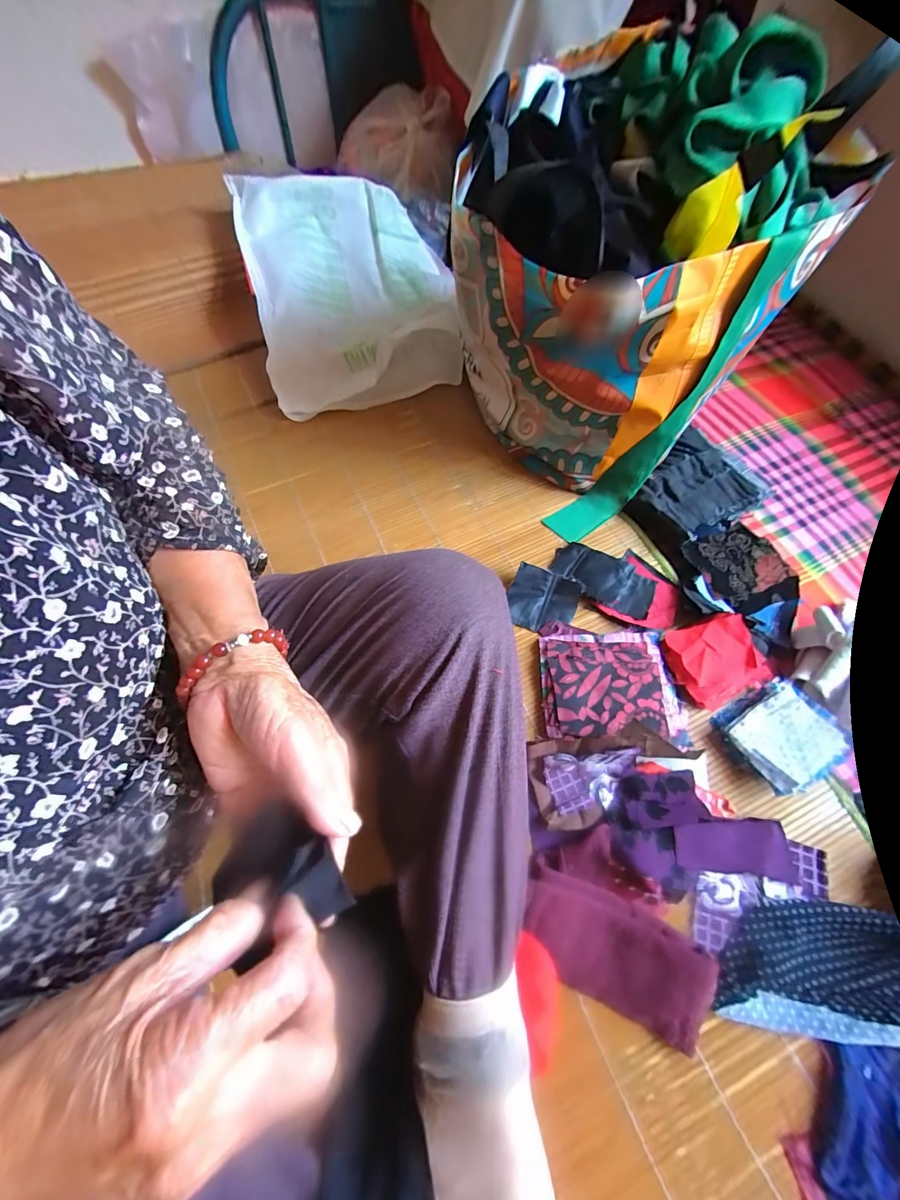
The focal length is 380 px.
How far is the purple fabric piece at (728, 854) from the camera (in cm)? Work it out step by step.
Edges: (675, 849), (793, 856)
Physical size: about 10.0 cm
Size in pixels = sqrt((793 - 675)^2 + (856 - 849)^2) = 118 px
Depth = focal length * physical size / size in pixels = 380 * 10.0 / 118 = 32.2 cm
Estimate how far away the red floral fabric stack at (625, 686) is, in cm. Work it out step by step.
Edges: (542, 709), (685, 710)
Physical size: about 14.1 cm
Size in pixels = sqrt((685 - 542)^2 + (710 - 709)^2) = 143 px
Depth = focal length * physical size / size in pixels = 380 * 14.1 / 143 = 37.5 cm
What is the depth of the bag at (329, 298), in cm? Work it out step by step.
Edges: (311, 175), (363, 410)
Physical size: about 36.0 cm
Size in pixels = sqrt((363 - 311)^2 + (410 - 175)^2) = 241 px
Depth = focal length * physical size / size in pixels = 380 * 36.0 / 241 = 56.8 cm
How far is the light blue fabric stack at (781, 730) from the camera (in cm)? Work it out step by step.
Edges: (746, 696), (825, 779)
Physical size: about 10.6 cm
Size in pixels = sqrt((825 - 746)^2 + (779 - 696)^2) = 115 px
Depth = focal length * physical size / size in pixels = 380 * 10.6 / 115 = 35.0 cm
